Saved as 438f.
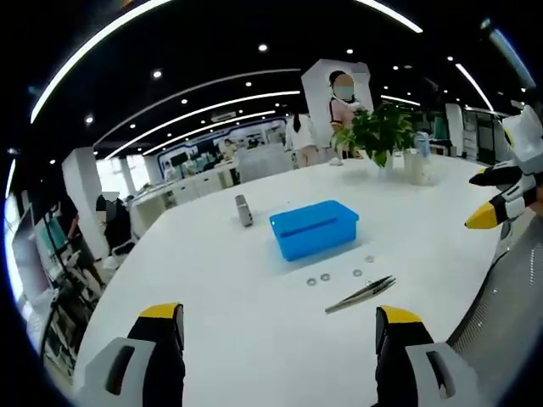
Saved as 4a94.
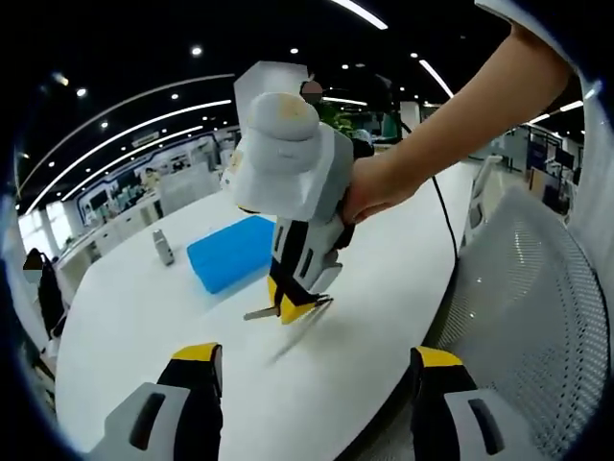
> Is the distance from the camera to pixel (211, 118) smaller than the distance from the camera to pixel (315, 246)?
No
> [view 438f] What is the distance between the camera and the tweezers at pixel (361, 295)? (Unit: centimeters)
Looks like 23.2 centimetres.
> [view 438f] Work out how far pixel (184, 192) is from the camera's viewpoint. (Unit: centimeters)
That's 240.8 centimetres.
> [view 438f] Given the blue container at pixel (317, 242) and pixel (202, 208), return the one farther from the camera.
The more distant is pixel (202, 208).
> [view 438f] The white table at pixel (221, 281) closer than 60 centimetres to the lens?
Yes
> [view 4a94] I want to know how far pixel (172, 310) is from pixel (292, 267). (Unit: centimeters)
About 25.6 centimetres, straight-line.
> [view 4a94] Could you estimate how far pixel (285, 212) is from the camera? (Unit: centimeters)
The camera is 11.8 centimetres from pixel (285, 212).
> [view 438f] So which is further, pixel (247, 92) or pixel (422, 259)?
Pixel (247, 92) is the farther one.
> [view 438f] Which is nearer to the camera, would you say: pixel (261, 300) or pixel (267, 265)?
The closer one is pixel (261, 300).
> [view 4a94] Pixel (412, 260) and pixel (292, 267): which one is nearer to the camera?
Should be pixel (292, 267).
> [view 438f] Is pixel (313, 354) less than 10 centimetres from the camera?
No
